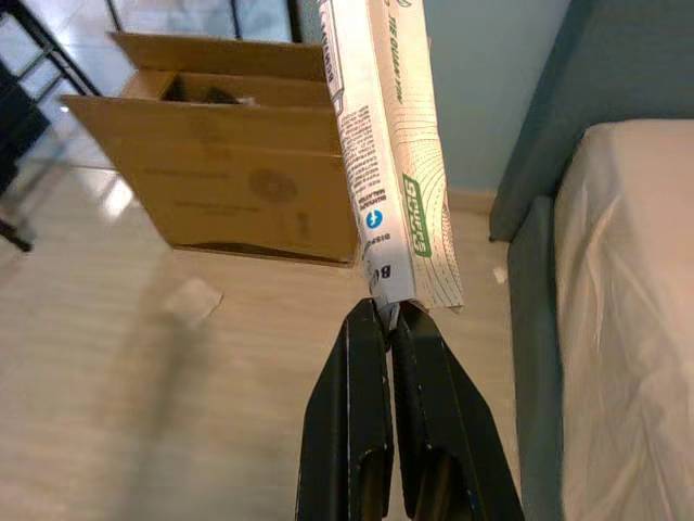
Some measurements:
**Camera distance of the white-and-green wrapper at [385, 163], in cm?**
11

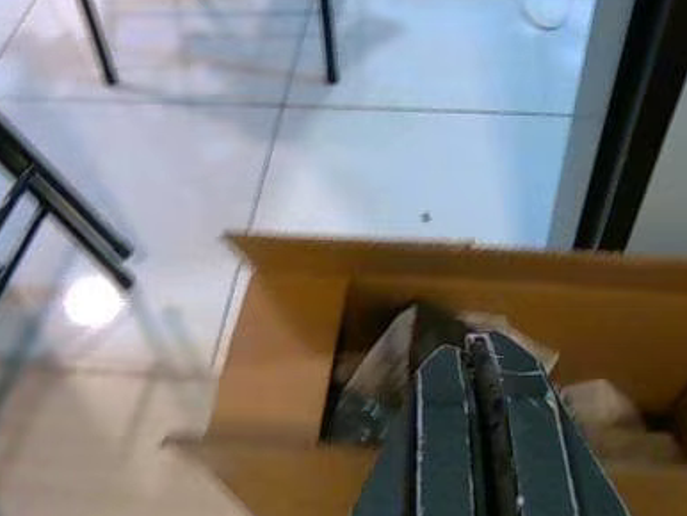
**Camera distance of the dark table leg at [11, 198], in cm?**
83

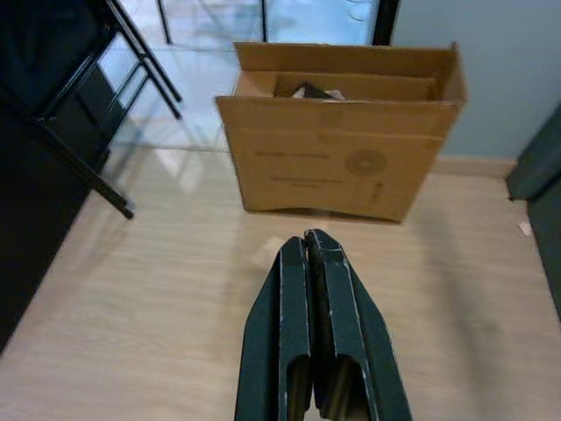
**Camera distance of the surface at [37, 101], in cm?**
74

